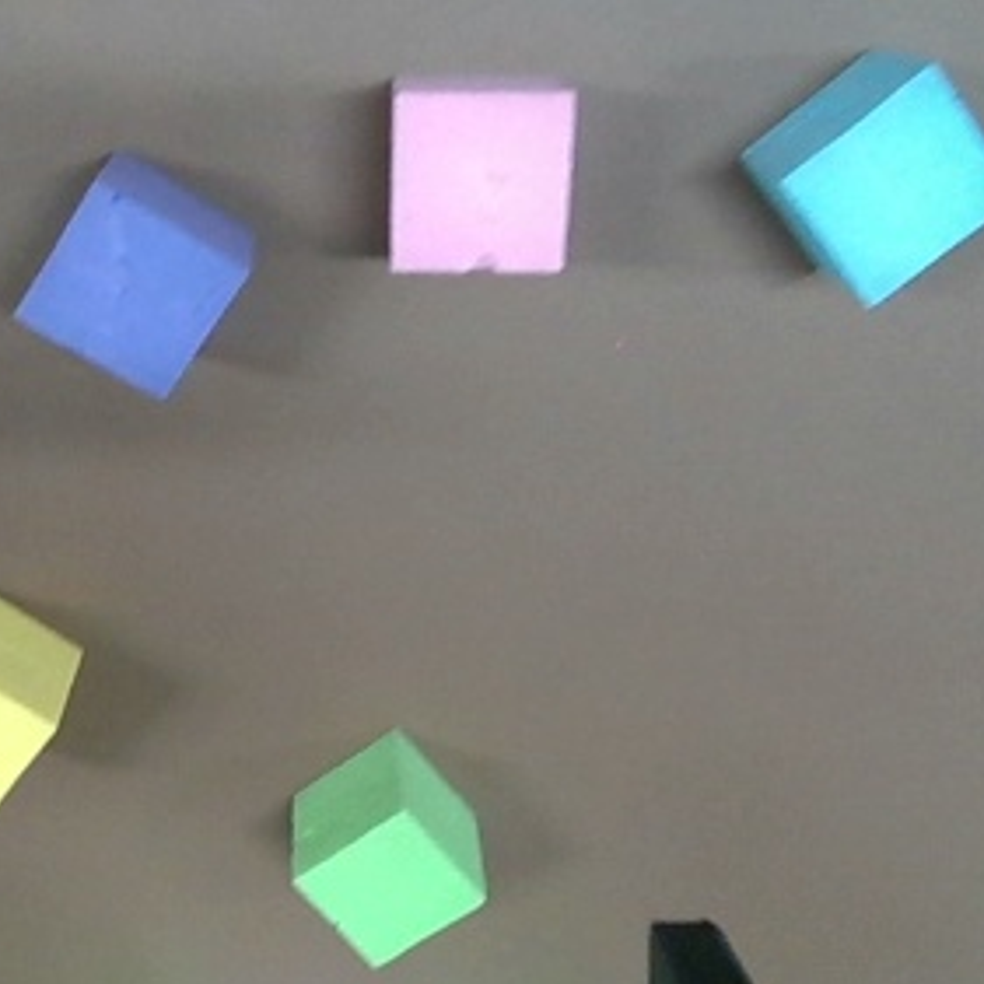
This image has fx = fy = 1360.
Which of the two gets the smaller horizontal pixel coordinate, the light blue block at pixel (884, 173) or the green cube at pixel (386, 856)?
the green cube
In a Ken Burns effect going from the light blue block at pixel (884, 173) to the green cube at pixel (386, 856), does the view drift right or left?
left
